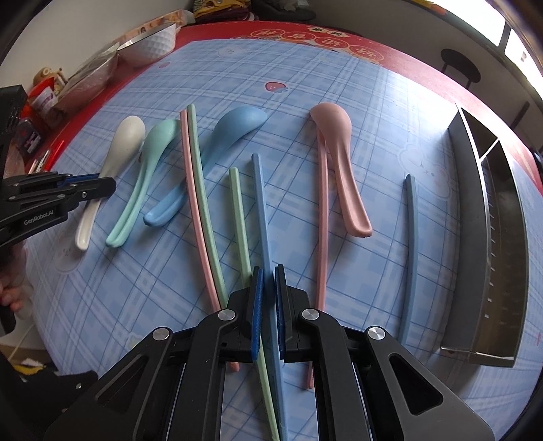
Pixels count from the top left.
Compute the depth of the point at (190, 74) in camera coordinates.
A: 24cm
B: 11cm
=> A: 24cm
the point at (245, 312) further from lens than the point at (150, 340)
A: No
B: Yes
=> B: Yes
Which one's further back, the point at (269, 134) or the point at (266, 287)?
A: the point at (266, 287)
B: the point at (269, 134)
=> B: the point at (269, 134)
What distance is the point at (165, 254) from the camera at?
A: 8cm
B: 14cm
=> B: 14cm
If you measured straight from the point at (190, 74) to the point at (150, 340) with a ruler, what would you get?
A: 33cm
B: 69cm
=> A: 33cm
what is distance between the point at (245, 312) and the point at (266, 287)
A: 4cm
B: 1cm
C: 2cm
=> A: 4cm
